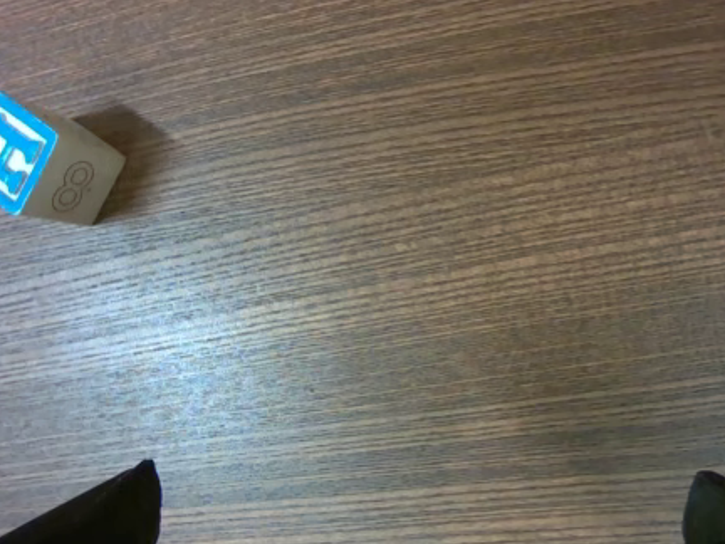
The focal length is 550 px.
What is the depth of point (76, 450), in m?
0.203
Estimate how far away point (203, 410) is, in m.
0.194
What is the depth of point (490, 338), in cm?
17.6
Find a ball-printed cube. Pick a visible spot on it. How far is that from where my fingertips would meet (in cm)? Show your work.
Where the fingertips would meet: at (421, 497), depth ≈ 9.5 cm
Ball-printed cube: at (34, 162), depth ≈ 17.3 cm
Ahead = object depth − fingertip depth = 17.3 − 9.5 = 7.8 cm
Right of the fingertips ≈ -12.4 cm
Down from the fingertips ≈ -7.8 cm
Total distance = √(ahead² + right² + down²) = √(7.8² + (-12.4)² + (-7.8)²) = 16.6 cm
